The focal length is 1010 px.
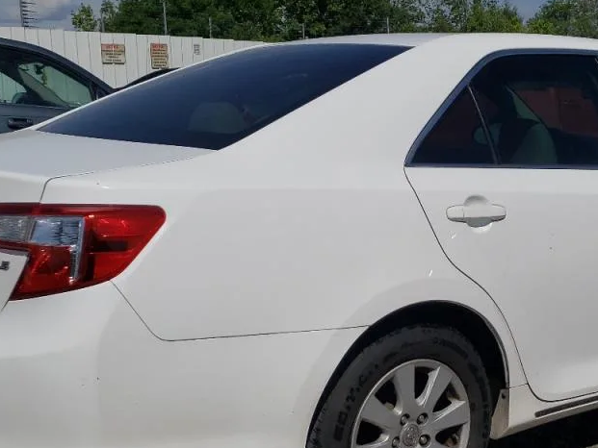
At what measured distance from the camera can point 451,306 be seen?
2974 mm

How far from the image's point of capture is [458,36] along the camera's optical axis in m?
3.39

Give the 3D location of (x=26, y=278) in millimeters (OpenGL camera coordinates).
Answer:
(-660, -136, -2567)

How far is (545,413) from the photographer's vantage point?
327 cm

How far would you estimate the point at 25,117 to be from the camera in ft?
26.4

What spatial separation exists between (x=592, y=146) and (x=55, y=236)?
1900mm

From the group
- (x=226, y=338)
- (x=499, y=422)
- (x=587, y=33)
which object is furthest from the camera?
(x=587, y=33)

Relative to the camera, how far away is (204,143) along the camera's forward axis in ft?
9.40

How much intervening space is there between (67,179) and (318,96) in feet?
2.60

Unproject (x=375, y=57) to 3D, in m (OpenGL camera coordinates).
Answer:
(0.25, 0.53, -3.25)

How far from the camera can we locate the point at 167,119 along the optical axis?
128 inches

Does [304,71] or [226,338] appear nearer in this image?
[226,338]

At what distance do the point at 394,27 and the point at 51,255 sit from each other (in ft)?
202

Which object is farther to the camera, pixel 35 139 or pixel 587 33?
pixel 587 33

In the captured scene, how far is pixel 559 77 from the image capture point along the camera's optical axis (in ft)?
11.7

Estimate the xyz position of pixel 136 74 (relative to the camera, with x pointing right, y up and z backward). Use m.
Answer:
(-4.78, 4.44, -31.20)

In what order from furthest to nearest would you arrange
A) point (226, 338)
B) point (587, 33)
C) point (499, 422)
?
1. point (587, 33)
2. point (499, 422)
3. point (226, 338)

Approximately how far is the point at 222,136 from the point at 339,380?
75cm

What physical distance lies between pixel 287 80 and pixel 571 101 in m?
1.04

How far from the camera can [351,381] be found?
9.10 feet

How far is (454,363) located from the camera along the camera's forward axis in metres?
2.98

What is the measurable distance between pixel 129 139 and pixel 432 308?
3.38 ft

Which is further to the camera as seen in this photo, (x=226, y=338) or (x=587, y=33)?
(x=587, y=33)
